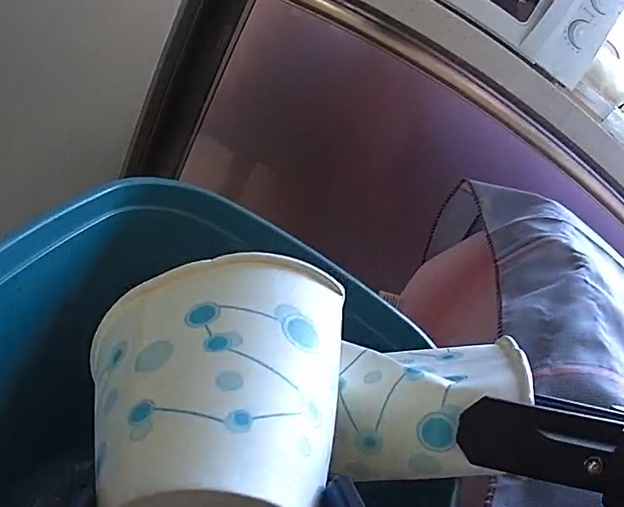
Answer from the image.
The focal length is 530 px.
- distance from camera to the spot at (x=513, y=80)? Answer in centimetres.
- About 54.6 centimetres.
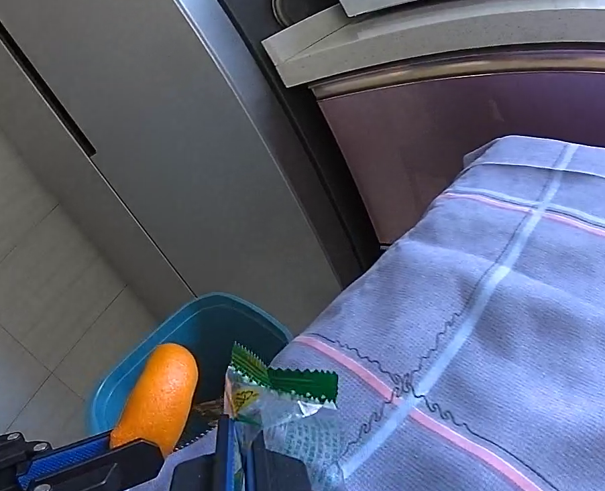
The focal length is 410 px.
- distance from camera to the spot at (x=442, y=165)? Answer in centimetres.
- About 59.0 centimetres.
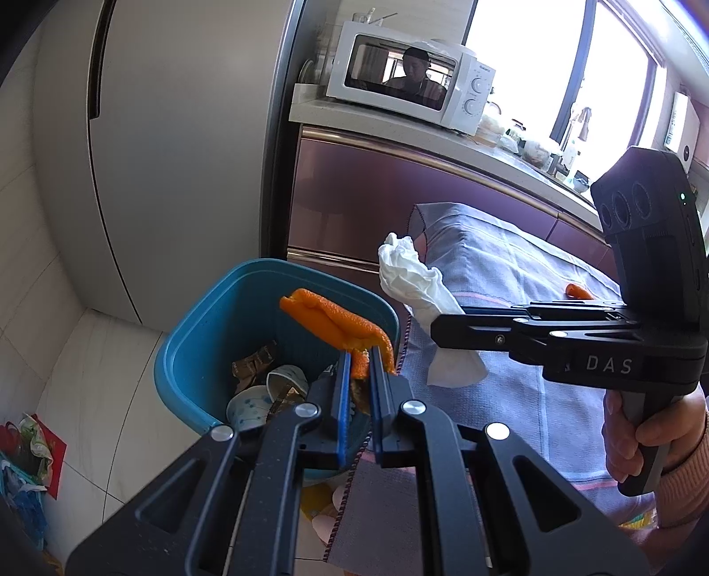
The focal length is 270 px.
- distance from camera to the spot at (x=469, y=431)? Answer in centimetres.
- About 7.5 centimetres.
